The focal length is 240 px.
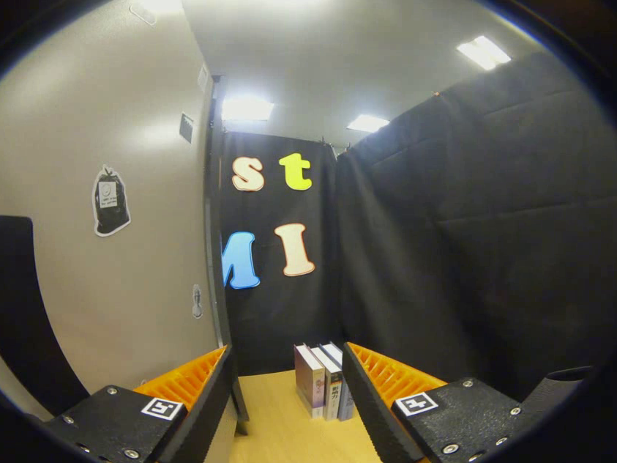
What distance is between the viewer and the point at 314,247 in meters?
1.336

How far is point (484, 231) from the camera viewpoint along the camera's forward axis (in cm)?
60.1

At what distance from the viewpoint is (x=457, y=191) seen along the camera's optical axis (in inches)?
28.12

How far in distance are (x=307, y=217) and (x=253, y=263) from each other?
44.0cm

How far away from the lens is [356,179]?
4.399 feet

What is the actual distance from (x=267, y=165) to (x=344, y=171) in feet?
1.592

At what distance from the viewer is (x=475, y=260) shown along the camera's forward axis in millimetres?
625

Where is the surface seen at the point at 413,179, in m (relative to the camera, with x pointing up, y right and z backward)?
(0.262, 0.454, -0.943)

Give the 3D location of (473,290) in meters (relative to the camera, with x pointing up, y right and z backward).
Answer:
(-0.201, 0.533, -0.611)

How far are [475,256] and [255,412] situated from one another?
33.97 inches

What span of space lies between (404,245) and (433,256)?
177 mm

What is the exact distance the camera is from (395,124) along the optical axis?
41.85 inches

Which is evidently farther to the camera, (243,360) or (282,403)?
(243,360)

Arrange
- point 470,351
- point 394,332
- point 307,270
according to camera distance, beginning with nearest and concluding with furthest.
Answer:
point 470,351 < point 394,332 < point 307,270

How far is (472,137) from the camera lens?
2.041 feet

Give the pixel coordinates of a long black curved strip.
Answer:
[11, 303]

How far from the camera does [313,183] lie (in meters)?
1.496

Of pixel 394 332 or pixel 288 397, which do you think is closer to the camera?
pixel 288 397

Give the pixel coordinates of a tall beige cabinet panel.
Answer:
(108,157)

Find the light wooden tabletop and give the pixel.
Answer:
[285, 442]
